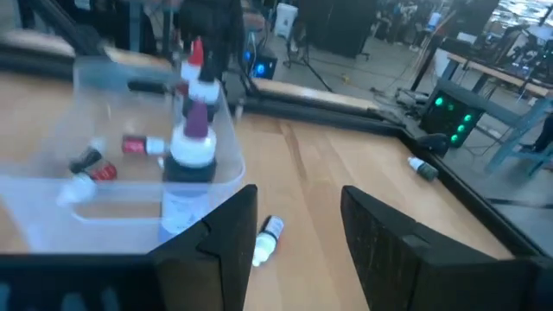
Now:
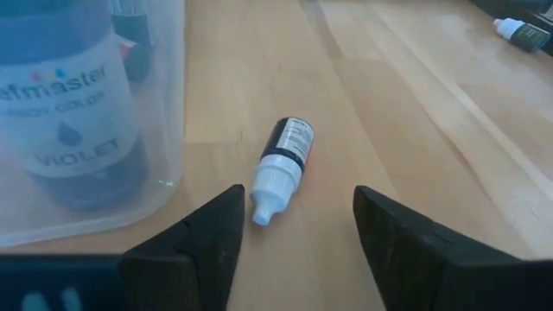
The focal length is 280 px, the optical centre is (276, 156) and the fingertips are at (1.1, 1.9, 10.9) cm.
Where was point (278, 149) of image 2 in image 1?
[266, 231]
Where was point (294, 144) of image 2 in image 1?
[273, 229]
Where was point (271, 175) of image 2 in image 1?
[261, 243]
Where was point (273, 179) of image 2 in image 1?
[262, 245]
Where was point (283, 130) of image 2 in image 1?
[269, 221]
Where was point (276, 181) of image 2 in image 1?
[263, 246]
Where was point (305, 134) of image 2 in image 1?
[279, 224]
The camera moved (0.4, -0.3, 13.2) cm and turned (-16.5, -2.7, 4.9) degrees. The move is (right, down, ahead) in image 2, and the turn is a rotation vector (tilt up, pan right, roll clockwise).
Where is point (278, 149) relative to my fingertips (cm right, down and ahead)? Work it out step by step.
Same point in image 1: (266, 231)
Lens distortion: small
With the camera's turn undone = (266, 231) rotated by (16.5, 2.7, -4.9) degrees = (282, 149)
Disparity in x = 282 - 278 = 4 px, too small to triangulate
Depth ≈ 10.9 cm
Right of the camera = (x - centre x) · depth / focal length = (278 - 276) · 10.9 / 280 = 0.1 cm
Down from the camera = (y - centre y) · depth / focal length = (149 - 156) · 10.9 / 280 = -0.3 cm
Offset = (right, down, depth) - fingertips = (0.1, -0.3, 10.9) - (1.1, 1.9, 10.9) = (-1.0, -2.2, 0.0) cm
Is that point where the fingertips would close? no
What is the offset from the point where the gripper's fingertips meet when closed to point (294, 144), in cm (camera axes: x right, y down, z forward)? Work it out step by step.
Same point in image 1: (273, 229)
Lens distortion: small
With the camera's turn undone = (273, 229) rotated by (16.5, 2.7, -4.9) degrees = (289, 146)
Disparity in x = 289 - 294 = -5 px, too small to triangulate
Depth ≈ 11.1 cm
Right of the camera = (x - centre x) · depth / focal length = (294 - 276) · 11.1 / 280 = 0.7 cm
Down from the camera = (y - centre y) · depth / focal length = (144 - 156) · 11.1 / 280 = -0.5 cm
Offset = (right, down, depth) - fingertips = (0.7, -0.5, 11.1) - (1.1, 1.9, 10.9) = (-0.4, -2.4, 0.2) cm
Is that point where the fingertips would close? no
